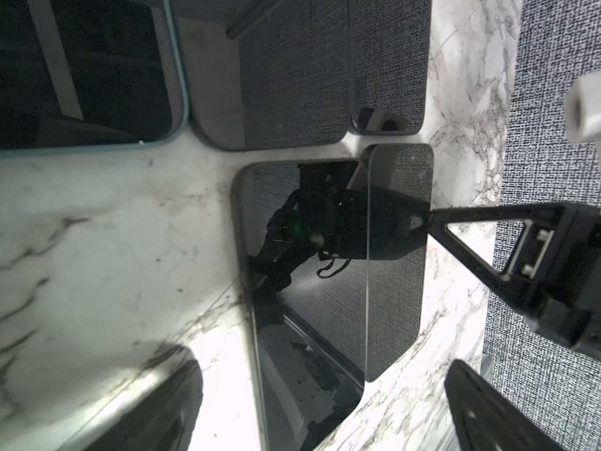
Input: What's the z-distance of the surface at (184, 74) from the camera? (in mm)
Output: 77 mm
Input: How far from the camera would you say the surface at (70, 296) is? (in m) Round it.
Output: 0.08 m
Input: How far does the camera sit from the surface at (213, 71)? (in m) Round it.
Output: 0.08 m
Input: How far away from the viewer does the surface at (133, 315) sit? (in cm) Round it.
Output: 9 cm
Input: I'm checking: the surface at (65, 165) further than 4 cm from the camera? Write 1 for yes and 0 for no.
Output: 1
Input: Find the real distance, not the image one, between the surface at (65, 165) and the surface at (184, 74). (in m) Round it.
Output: 0.04 m
